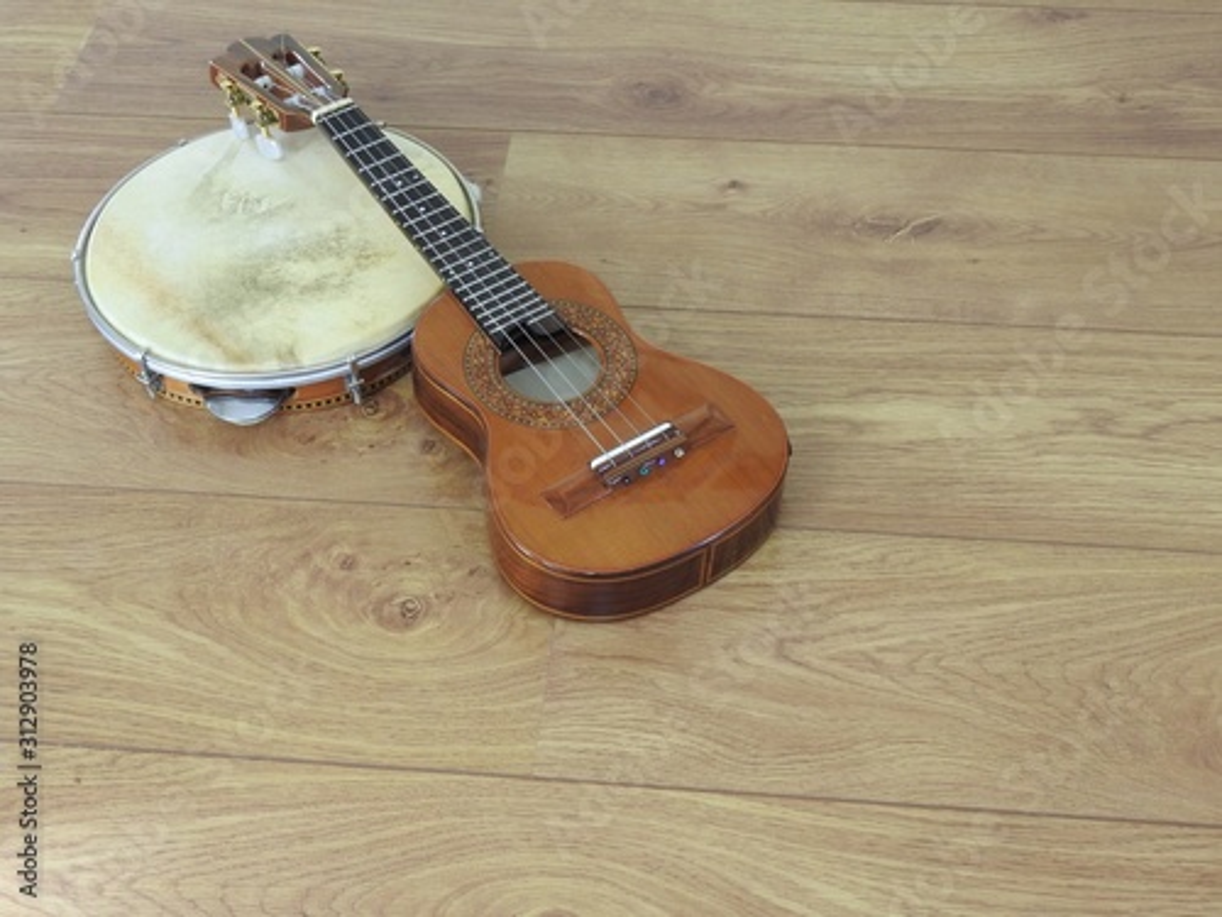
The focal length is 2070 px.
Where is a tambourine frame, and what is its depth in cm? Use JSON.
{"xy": [257, 385], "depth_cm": 133.2}
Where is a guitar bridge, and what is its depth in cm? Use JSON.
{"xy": [636, 460], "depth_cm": 125.7}
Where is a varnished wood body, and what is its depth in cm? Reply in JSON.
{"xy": [631, 517], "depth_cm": 124.9}
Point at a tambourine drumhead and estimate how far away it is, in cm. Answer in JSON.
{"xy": [257, 265], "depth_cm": 137.6}
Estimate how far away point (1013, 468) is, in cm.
136.8
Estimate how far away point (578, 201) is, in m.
1.54
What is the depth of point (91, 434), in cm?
139.5
